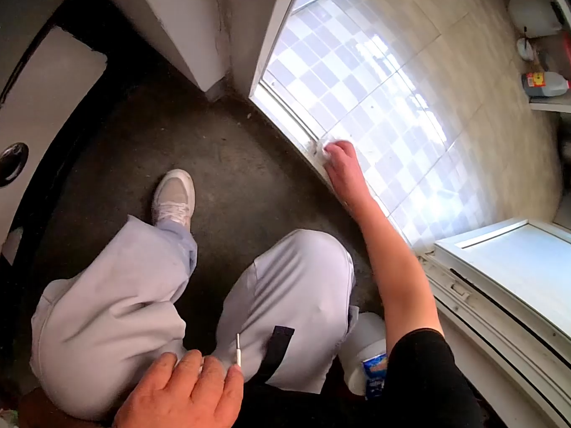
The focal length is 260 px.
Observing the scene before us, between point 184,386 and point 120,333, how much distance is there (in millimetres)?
72

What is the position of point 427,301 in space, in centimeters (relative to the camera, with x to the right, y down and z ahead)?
(21.5, 12.8, 33.0)

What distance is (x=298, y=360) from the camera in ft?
1.082

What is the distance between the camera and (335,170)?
21.43 inches

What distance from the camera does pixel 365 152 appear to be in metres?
0.650

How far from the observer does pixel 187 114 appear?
0.542m

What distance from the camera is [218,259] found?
0.649m

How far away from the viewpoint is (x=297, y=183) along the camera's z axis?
0.637 m

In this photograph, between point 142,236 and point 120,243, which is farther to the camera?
point 142,236

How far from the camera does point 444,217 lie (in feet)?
2.514

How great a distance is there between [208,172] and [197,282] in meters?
0.303

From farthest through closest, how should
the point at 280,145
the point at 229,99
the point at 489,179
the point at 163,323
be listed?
the point at 489,179 > the point at 280,145 > the point at 229,99 > the point at 163,323

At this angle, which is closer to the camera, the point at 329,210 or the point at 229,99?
the point at 229,99

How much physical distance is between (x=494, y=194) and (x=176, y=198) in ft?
3.755

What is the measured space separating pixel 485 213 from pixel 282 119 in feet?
2.909

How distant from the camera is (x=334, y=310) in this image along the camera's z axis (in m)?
0.355

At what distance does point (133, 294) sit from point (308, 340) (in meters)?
0.242

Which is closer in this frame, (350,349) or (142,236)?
(142,236)

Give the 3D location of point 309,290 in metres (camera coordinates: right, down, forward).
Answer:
(0.034, 0.106, 0.348)

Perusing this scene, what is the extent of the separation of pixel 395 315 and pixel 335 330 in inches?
3.86

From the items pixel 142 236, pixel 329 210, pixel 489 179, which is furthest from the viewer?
pixel 489 179

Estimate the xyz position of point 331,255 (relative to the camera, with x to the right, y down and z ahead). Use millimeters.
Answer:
(68, 61, 376)

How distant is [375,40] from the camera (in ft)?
1.890
